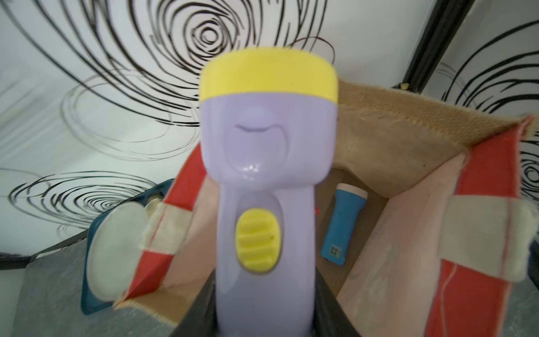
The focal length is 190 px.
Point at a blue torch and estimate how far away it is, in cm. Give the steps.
Location: (344, 225)
Edge pixels: (333, 262), (353, 186)
Span in pixels = √((353 − 333)² + (262 − 186)²) = 79 px
Actual span ≈ 11.4 cm
Distance = focal length × actual span ÷ span in pixels = 190 × 11.4 ÷ 79 = 27.4 cm
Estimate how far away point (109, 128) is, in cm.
31.1
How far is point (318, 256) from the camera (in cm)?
31.1
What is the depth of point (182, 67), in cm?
25.6
